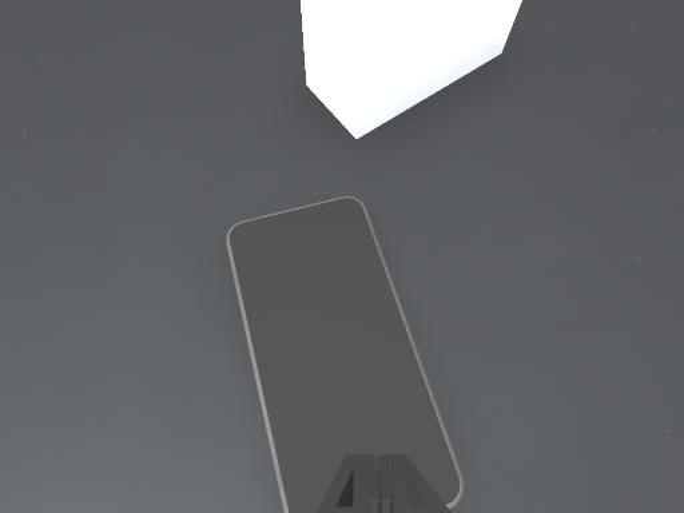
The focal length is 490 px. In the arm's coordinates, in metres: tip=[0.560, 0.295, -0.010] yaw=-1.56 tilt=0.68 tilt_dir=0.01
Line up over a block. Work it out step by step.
Block: at (396, 51)
Where the gripper would land if lowered vertically: (359, 477)
Gap right in the picture: about 0.020 m
Gap up in the picture: about 0.193 m
Picture right, in the arm's axes = (cos(yaw), sin(yaw)) = (cos(-1.56), sin(-1.56)) = (0.011, -1.000)
Picture up, in the arm's axes = (-sin(yaw), cos(yaw)) = (1.000, 0.011)
Move = gap right * picture right + gap up * picture up = 0.020 * (0.011, -1.000) + 0.193 * (1.000, 0.011) = (0.193, -0.018) m
Target = tip + move = (0.560, 0.295) + (0.193, -0.018) = (0.753, 0.277) m
Distance to move = sqrt(0.193^2 + (-0.018)^2) = 0.194 m
Lined up already (within 0.02 m)? 0.194 >= 0.02, so no
